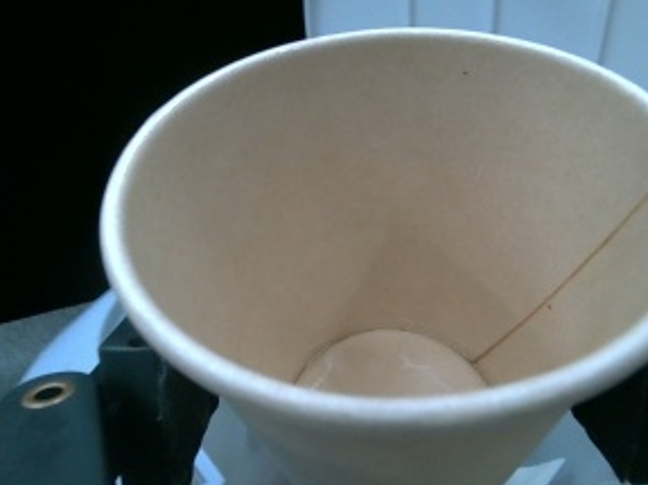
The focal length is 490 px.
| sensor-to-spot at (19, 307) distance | 150.3 centimetres |
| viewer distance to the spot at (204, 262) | 8.8 centimetres |
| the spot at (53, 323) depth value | 154.8 centimetres |
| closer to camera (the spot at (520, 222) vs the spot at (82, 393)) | the spot at (82, 393) |
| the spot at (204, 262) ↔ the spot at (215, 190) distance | 1.3 centimetres |
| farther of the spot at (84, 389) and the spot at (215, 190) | the spot at (215, 190) |
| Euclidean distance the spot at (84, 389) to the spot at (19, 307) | 169.6 centimetres |
